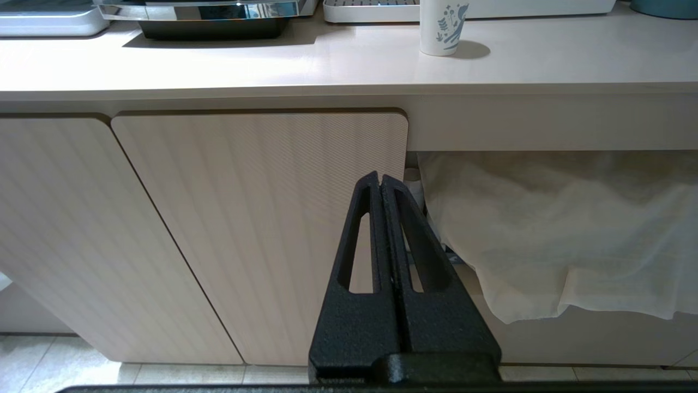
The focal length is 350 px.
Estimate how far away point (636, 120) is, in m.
0.462
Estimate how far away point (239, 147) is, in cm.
49.4
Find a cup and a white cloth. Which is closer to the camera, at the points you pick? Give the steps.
Cup: pixel (434, 25), depth ≈ 46.5 cm
White cloth: pixel (568, 224), depth ≈ 73.2 cm
Depths: 46.5 < 73.2
Closer: cup
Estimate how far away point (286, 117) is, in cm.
46.0
